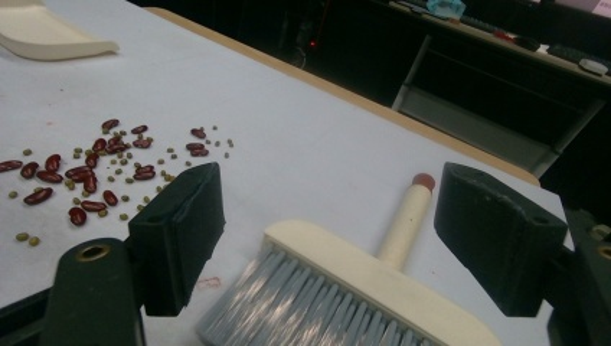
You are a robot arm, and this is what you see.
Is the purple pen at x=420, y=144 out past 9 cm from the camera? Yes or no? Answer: No purple pen in this image
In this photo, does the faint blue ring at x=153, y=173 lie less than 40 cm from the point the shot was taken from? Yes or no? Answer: Not in this picture
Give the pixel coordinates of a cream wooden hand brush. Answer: x=346, y=287
